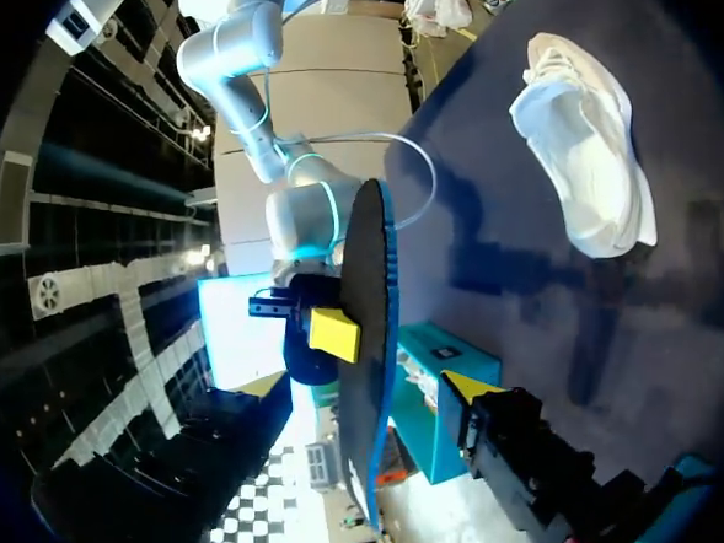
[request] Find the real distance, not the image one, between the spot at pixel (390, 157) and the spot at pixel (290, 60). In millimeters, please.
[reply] 1922 mm
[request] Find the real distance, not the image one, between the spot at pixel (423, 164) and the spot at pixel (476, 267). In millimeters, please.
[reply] 355 mm
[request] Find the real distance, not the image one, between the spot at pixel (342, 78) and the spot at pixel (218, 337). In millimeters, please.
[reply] 2383 mm
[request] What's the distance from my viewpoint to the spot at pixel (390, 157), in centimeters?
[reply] 96.2 cm
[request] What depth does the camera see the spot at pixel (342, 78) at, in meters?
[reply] 1.934 m
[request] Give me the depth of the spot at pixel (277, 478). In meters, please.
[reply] 4.251 m
